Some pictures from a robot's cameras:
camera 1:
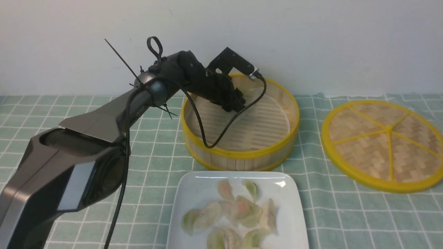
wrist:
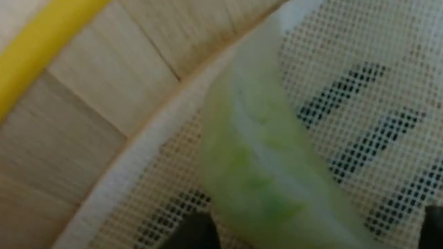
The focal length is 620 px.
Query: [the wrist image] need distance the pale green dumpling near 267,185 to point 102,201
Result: 38 mm
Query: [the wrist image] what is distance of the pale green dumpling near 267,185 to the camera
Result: 123 mm
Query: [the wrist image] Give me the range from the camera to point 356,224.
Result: 123 mm
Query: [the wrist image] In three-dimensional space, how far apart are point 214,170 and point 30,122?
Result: 37 mm
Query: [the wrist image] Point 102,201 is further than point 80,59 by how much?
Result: 26 mm
